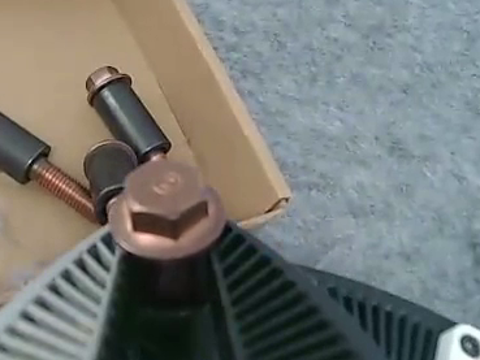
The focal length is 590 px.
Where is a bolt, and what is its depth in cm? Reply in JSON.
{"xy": [171, 208], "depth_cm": 10.5}
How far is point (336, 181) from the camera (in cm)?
26.9
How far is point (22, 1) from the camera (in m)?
0.265
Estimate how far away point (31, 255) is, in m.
0.204
